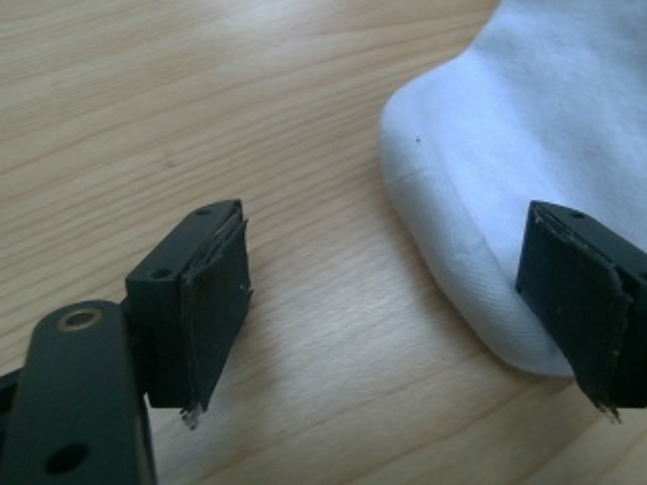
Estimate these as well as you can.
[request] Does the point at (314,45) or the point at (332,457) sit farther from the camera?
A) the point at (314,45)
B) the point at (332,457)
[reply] A)
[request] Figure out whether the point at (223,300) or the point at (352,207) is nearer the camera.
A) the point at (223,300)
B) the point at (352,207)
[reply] A)
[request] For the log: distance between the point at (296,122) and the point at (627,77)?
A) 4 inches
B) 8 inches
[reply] A)
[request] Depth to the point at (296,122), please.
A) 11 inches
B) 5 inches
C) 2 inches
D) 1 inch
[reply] B)
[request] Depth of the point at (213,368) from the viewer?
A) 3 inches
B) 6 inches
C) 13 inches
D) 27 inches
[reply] A)
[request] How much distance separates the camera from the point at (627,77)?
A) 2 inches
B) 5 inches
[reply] B)
